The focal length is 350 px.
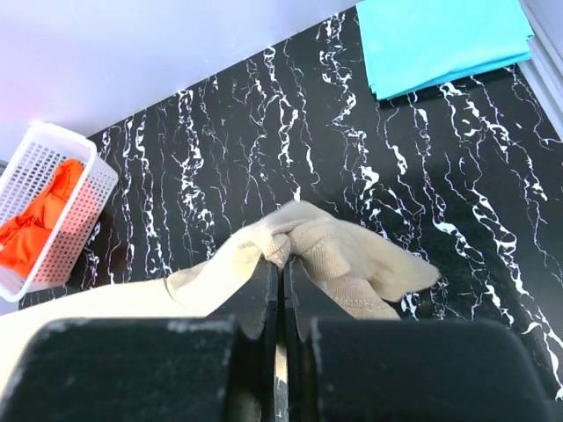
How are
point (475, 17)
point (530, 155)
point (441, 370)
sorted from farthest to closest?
point (475, 17) → point (530, 155) → point (441, 370)

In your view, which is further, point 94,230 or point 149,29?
point 94,230

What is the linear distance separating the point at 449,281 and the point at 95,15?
71.0cm

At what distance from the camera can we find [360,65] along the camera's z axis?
62.1 cm

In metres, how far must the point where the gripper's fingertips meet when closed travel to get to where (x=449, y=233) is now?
0.41

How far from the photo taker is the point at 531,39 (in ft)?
1.70

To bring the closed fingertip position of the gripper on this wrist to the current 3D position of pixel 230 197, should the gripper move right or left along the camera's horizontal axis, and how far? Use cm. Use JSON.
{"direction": "left", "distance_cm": 10.0}

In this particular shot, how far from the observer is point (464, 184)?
499 mm

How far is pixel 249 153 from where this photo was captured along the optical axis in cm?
66.0

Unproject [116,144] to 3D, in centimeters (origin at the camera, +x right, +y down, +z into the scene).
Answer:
(-40.1, -16.7, 81.5)

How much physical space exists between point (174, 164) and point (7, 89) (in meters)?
0.36

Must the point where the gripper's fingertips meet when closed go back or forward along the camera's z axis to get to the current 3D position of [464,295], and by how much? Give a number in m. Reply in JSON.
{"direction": "forward", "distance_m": 0.312}

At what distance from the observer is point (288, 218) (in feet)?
0.49

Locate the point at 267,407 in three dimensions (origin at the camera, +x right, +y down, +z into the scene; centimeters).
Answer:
(-0.4, 3.9, 7.0)

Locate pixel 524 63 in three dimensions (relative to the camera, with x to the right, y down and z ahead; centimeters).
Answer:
(36.1, -22.8, 51.3)

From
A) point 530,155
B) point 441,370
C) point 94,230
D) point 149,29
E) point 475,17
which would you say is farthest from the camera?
point 94,230

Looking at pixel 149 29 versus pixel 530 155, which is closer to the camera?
pixel 530 155

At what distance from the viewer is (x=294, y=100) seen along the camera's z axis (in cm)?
65.5

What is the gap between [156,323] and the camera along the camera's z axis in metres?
0.04

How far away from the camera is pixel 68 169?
32.28 inches

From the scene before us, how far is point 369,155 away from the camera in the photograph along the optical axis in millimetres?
567

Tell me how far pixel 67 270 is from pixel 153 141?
33.5cm

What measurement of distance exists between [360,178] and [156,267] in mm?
422

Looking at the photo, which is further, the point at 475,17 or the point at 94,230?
the point at 94,230

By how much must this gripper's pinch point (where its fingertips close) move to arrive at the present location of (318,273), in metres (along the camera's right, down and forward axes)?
(0.016, 0.006, 0.001)

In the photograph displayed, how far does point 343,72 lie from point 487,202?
0.34m

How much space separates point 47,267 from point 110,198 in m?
0.19
